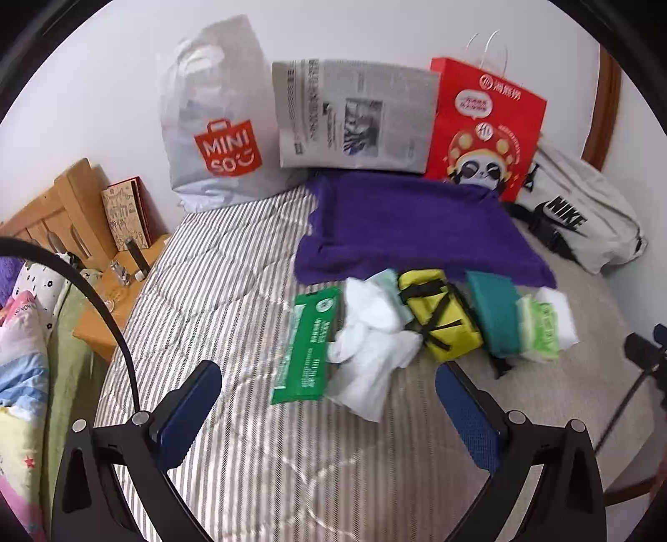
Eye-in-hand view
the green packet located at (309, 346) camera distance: 0.224 meters
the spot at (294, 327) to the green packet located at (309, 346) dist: 0.036 meters
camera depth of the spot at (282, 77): 0.291 meters
